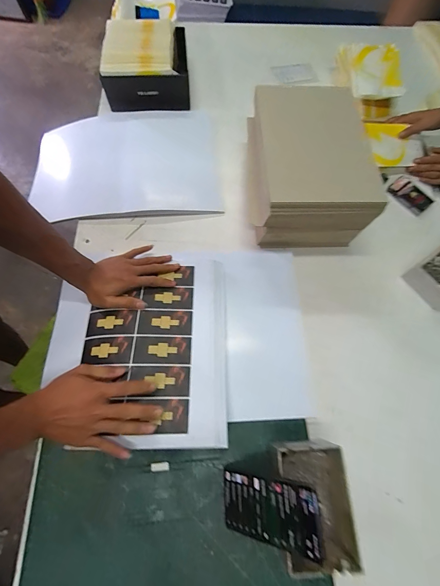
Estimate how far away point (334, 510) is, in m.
0.385
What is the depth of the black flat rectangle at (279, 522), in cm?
39.5
